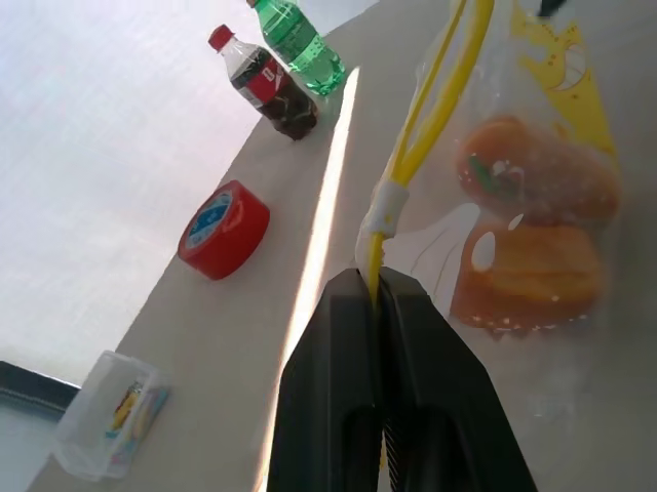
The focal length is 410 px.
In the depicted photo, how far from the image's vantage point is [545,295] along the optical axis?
17.4 cm

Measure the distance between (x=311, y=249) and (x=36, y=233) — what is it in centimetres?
59.8

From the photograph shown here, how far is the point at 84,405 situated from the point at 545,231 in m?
0.472

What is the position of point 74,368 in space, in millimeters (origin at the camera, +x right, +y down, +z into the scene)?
(-485, 230, 768)

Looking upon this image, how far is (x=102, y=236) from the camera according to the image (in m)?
0.778

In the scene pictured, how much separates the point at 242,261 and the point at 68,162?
48.4 cm

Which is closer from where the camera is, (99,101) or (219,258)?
(219,258)

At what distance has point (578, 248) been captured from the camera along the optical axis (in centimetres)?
17.8

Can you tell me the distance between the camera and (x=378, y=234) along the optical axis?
0.088 meters

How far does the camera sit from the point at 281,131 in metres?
0.590

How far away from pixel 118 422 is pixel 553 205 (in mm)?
421

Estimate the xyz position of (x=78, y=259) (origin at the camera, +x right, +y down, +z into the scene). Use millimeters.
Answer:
(-469, 22, 756)

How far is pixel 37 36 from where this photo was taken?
0.690 meters

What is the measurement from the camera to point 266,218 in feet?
1.627

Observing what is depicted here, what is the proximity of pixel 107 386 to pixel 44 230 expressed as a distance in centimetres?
43.5

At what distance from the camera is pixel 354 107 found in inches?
20.20

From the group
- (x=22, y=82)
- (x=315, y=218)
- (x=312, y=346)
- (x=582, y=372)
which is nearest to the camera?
(x=312, y=346)

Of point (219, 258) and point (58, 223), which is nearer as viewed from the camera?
point (219, 258)

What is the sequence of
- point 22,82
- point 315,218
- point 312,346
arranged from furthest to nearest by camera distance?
point 22,82 → point 315,218 → point 312,346

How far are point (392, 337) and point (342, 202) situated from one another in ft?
1.104

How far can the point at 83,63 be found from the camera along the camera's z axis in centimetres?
72.8

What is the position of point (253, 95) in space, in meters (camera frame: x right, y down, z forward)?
(-0.100, -0.200, 0.533)
